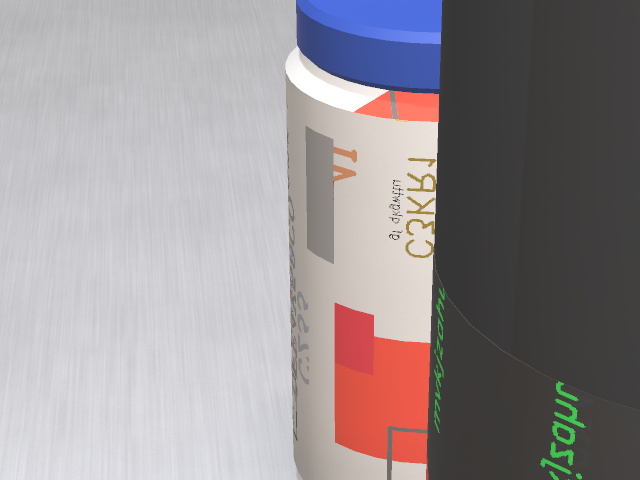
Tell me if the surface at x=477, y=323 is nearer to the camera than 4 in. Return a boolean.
false
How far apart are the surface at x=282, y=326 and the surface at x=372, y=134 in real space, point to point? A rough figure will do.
As the crow flies, the surface at x=282, y=326 to the surface at x=372, y=134 is 7 in.
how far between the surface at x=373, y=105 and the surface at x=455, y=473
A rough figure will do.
The distance from the surface at x=373, y=105 to the surface at x=455, y=473 is 6 in.
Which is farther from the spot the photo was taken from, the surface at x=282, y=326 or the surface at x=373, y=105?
Of the surface at x=282, y=326 and the surface at x=373, y=105, the one sitting further away is the surface at x=282, y=326.
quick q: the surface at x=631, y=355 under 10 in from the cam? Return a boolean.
true
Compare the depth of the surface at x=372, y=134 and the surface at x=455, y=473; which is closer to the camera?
The surface at x=372, y=134 and the surface at x=455, y=473 differ in depth, and the closer of them is the surface at x=455, y=473.
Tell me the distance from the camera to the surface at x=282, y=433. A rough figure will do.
The surface at x=282, y=433 has a depth from the camera of 17 in.
